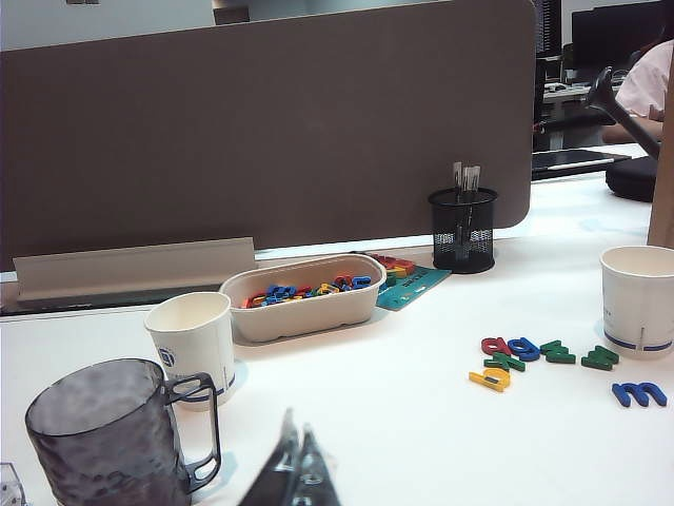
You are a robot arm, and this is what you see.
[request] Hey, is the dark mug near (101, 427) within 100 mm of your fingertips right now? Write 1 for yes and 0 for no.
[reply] 0
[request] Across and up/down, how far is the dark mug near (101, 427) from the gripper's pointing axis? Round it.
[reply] 0.12 m left, 0.13 m down
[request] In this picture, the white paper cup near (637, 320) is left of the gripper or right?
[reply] right
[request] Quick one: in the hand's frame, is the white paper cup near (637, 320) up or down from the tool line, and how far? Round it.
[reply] 0.19 m down
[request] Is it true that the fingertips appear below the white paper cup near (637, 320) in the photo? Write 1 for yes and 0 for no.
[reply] 1
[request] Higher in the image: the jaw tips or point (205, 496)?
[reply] the jaw tips
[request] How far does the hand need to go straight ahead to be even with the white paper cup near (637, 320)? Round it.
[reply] 0.27 m
